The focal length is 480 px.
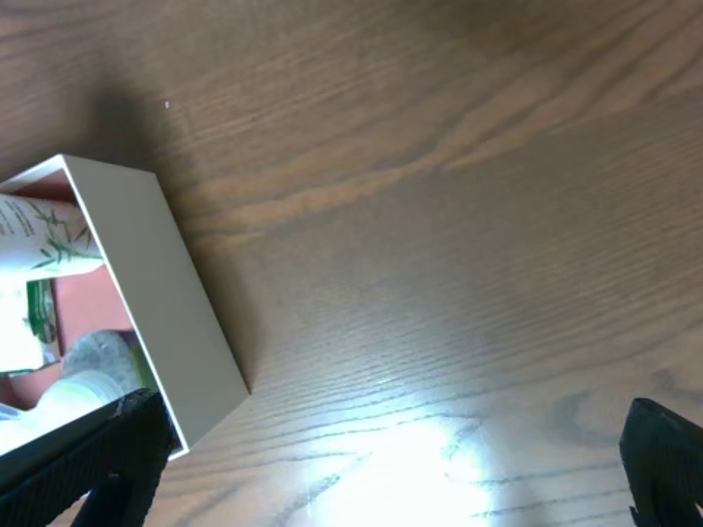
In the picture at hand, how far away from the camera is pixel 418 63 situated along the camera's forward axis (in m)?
0.335

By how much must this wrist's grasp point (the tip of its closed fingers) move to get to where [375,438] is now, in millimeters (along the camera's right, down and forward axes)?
(12, 97, 262)

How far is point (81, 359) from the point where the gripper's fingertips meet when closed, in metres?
0.242

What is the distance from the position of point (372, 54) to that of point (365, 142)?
63 millimetres

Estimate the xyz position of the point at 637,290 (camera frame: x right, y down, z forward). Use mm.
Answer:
(200, 19, 315)

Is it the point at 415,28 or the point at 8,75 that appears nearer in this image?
the point at 415,28

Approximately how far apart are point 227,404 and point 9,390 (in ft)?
0.664

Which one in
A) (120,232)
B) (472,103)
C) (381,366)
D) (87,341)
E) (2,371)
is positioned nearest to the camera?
(87,341)

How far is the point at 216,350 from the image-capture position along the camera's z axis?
35.4 centimetres

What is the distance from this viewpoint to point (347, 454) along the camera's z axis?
362 millimetres

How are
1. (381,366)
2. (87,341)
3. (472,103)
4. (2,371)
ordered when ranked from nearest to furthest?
(87,341) < (472,103) < (381,366) < (2,371)

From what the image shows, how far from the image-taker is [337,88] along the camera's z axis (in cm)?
34.7

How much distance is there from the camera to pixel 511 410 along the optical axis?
1.105ft

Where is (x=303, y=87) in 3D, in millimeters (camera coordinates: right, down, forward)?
(-34, -130, 351)

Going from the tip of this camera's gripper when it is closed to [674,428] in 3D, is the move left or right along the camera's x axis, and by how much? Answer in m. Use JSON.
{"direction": "right", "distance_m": 0.045}

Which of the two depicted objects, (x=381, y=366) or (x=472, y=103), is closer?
(x=472, y=103)

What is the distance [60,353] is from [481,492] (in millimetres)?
346

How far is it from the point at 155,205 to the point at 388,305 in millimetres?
185

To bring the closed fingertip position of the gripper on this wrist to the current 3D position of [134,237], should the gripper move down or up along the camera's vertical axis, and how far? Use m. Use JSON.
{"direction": "up", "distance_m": 0.051}

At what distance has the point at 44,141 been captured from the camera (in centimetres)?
39.3

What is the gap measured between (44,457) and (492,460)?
32.8 cm

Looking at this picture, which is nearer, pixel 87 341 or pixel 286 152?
pixel 87 341

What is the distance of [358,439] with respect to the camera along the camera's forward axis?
1.180 ft

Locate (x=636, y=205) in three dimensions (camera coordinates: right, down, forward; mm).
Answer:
(197, -40, 312)

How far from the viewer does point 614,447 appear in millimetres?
324

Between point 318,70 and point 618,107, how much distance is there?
213 mm

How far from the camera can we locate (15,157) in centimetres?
39.9
